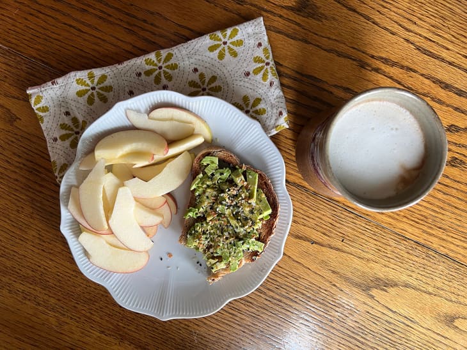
What is the depth value of the apple slice pile, in cm? -> 46.4
The apple slice pile, length end to end, in cm? -> 15.6
How long is the floral patterned napkin at (165,69) in actual size, in cm? -> 22.1
What would you say the width of the white scalloped plate is, in cm? -> 21.1
What gripper opening do I need for the apple slice pile, in cm? -> 9.3
how wide the slice of toasted bread at (261,184) is, in cm? -> 8.5
